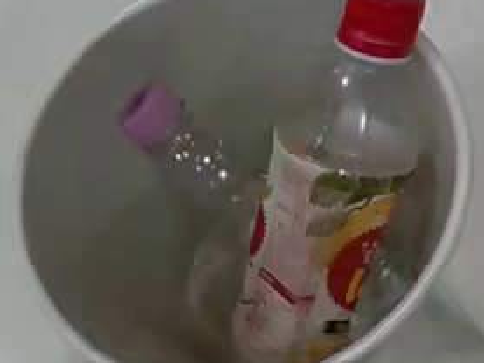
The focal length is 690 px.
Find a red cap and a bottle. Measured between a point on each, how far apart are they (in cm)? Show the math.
Red cap: at (376, 18), depth ≈ 27.4 cm
Bottle: at (332, 182), depth ≈ 30.1 cm
Offset across the image ≈ 6.4 cm
Depth offset = 30.1 − 27.4 = 2.7 cm
Distance = √(offset across the image² + depth offset²) = √(6.4² + 2.7²) = 6.9 cm
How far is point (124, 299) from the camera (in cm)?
41.6
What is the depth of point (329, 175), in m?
0.300
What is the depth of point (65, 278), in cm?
35.2
